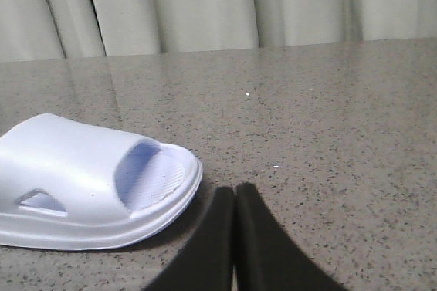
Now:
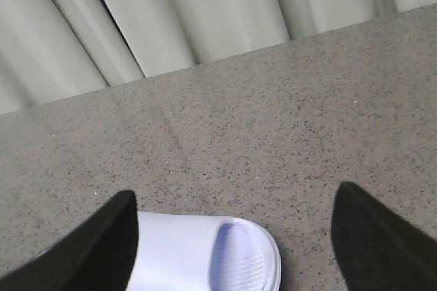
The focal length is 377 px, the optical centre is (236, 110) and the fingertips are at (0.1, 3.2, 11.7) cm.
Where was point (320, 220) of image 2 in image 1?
[253, 164]
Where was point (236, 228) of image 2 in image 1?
[162, 154]
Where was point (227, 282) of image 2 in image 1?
[137, 193]
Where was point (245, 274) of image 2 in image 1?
[159, 188]
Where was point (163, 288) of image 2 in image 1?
[58, 173]
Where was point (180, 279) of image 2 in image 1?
[82, 169]
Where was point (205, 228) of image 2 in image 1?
[127, 137]
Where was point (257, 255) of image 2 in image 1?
[177, 171]
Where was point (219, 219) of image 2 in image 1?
[145, 138]
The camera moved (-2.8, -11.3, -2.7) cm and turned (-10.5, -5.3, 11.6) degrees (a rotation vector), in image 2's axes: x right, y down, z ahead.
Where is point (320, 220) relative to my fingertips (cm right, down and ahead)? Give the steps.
Same point in image 1: (253, 164)
Lens distortion: small
With the camera's turn undone = (253, 164) rotated by (10.5, 5.3, -11.6) degrees = (291, 87)
Shift in y = 87 - 220 = -133 px
Pixels from centre = 87 - 110 = -23 px
Depth = (focal length * move down - pixels from centre * move ahead) / shift = (377 * (-11.3) - (-23) * (-2.7)) / (-133) = (-4260.1 - 62.1) / (-133) = -4322.2 / (-133) = 32.5 cm
Right of the camera = (x - centre x) * depth / focal length = (320 - 236) * 32.5 / 377 = 7.2 cm
Down from the camera = (y - centre y) * depth / focal length = (220 - 110) * 32.5 / 377 = 9.5 cm
From the fingertips = (right, down, depth) - fingertips = (7.2, 9.5, 32.5) - (0.1, 3.2, 11.7) = (7.1, 6.3, 20.8) cm
Is that point where the fingertips would close? no
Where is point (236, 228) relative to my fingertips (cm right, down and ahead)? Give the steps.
Same point in image 1: (162, 154)
Lens distortion: small
With the camera's turn undone = (162, 154) rotated by (10.5, 5.3, -11.6) degrees = (201, 95)
Shift in y = 95 - 228 = -133 px
Pixels from centre = 95 - 110 = -15 px
Depth = (focal length * move down - pixels from centre * move ahead) / shift = (377 * (-11.3) - (-15) * (-2.7)) / (-133) = (-4260.1 - 40.5) / (-133) = -4300.6 / (-133) = 32.3 cm
Right of the camera = (x - centre x) * depth / focal length = (236 - 236) * 32.3 / 377 = 0.0 cm
Down from the camera = (y - centre y) * depth / focal length = (228 - 110) * 32.3 / 377 = 10.1 cm
From the fingertips = (right, down, depth) - fingertips = (0.0, 10.1, 32.3) - (0.1, 3.2, 11.7) = (-0.1, 6.9, 20.6) cm
Is that point where the fingertips would close? no
